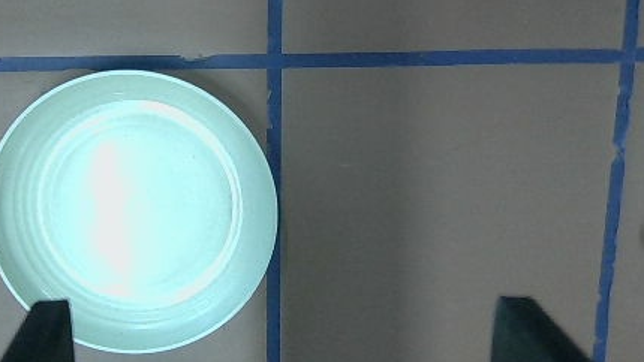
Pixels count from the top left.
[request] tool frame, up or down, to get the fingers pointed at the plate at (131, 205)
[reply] In the gripper's frame, the vertical direction toward the plate at (131, 205) is down.
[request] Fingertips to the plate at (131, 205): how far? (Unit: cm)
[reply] The straight-line distance between the gripper tips and the plate is 34.1 centimeters.
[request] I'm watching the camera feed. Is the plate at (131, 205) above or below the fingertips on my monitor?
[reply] In the picture, the plate at (131, 205) is above the fingertips.
